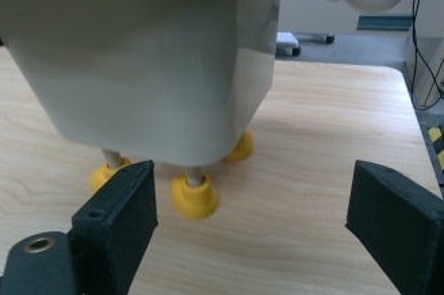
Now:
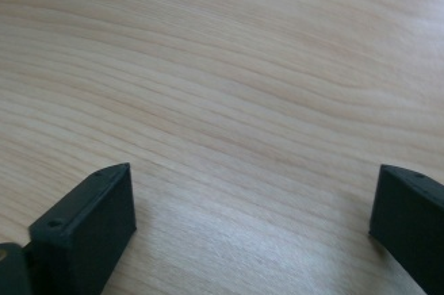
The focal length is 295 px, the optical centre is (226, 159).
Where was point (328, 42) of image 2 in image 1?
[245, 206]
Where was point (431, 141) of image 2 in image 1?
[307, 265]
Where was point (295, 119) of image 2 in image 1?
[225, 262]
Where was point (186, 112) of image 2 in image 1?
[159, 267]
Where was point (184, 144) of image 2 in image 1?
[158, 288]
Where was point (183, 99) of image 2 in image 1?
[157, 258]
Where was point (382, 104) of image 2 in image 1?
[277, 244]
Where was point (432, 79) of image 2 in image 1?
[308, 222]
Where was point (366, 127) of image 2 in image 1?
[267, 261]
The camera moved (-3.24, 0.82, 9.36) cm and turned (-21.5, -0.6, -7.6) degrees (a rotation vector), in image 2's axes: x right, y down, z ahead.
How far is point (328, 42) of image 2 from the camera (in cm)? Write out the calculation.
Same point in image 1: (245, 206)
Lens distortion: small
Corrected for the turn = (245, 206) rotated by (21.5, 0.6, 7.6) degrees = (249, 97)
Parallax in x = 249 - 328 = -79 px
Pixels from centre = 249 - 226 = 23 px
Depth = (focal length × move right - pixels from centre × move ahead) / parallax = (295 × (-3.24) - 23 × 9.36) / (-79) = (-955.8 - 215.28) / (-79) = -1171.08 / (-79) = 14.8 cm
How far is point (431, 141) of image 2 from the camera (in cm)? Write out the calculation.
Same point in image 1: (307, 265)
Lens distortion: small
Corrected for the turn = (307, 265) rotated by (21.5, 0.6, 7.6) degrees = (298, 160)
Parallax in x = 298 - 431 = -133 px
Pixels from centre = 298 - 226 = 72 px
Depth = (focal length × move right - pixels from centre × move ahead) / parallax = (295 × (-3.24) - 72 × 9.36) / (-133) = (-955.8 - 673.92) / (-133) = -1629.72 / (-133) = 12.3 cm
